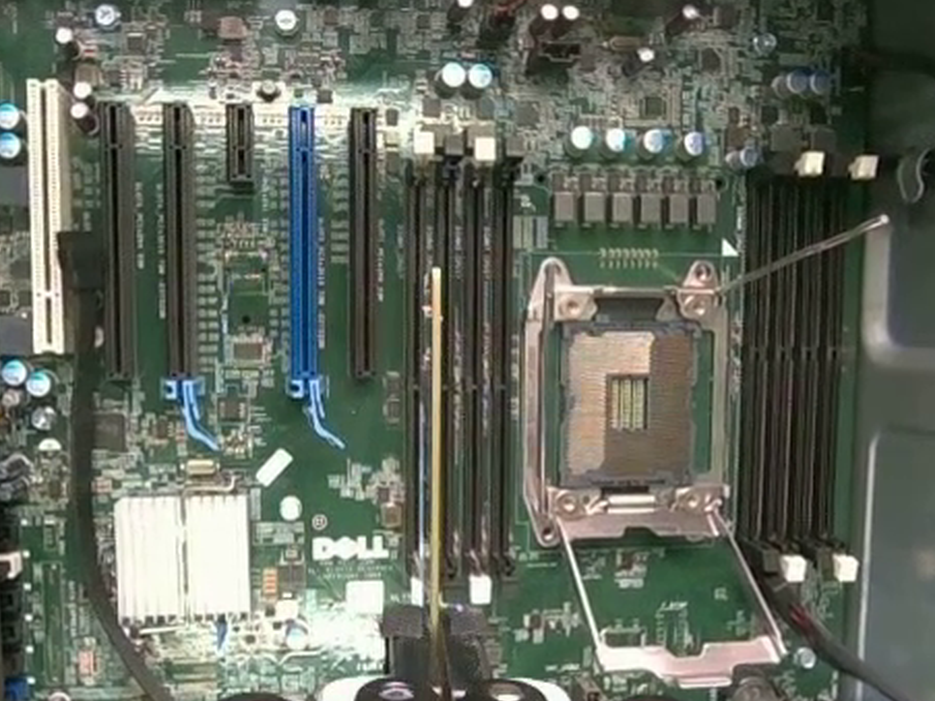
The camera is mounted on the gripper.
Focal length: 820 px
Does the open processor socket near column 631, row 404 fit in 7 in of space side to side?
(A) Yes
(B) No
(A) Yes
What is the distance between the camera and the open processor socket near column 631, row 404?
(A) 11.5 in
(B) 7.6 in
(A) 11.5 in
